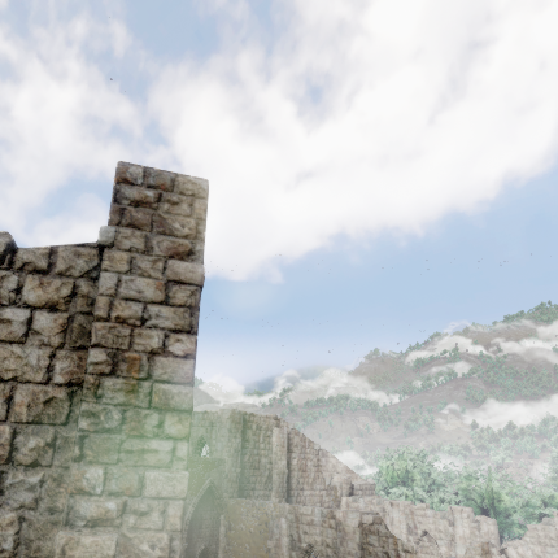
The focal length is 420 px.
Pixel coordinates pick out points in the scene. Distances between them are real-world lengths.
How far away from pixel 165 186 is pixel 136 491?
158 inches

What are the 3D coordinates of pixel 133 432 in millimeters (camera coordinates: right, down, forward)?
(-1704, 1792, 4485)

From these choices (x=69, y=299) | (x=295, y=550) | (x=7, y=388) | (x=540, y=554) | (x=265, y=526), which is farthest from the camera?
(x=540, y=554)

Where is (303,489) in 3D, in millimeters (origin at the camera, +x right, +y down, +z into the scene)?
(1898, 17178, 32293)

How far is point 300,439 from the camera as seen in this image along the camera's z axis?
33.8m

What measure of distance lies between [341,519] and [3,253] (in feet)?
69.4

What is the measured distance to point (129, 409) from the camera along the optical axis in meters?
4.57

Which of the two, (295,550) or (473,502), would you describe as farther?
(473,502)

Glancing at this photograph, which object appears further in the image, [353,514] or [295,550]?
[295,550]

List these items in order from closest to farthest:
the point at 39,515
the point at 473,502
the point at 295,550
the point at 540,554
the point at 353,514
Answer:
the point at 39,515
the point at 353,514
the point at 295,550
the point at 540,554
the point at 473,502

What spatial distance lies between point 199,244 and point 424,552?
35032mm

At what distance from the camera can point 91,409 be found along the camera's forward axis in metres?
4.43

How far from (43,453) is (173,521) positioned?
1.70 metres

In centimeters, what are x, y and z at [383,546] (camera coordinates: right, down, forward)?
(496, 1285, 1912)

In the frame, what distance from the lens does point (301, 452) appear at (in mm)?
33458

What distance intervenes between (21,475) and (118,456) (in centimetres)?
112

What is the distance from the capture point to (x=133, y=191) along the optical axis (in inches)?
223

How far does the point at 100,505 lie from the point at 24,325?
2.37 meters

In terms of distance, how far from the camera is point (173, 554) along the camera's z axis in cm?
413

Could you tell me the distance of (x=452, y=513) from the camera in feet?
99.2

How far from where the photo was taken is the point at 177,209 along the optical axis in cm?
580

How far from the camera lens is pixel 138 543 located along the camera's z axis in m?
4.06

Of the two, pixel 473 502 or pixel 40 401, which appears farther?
pixel 473 502
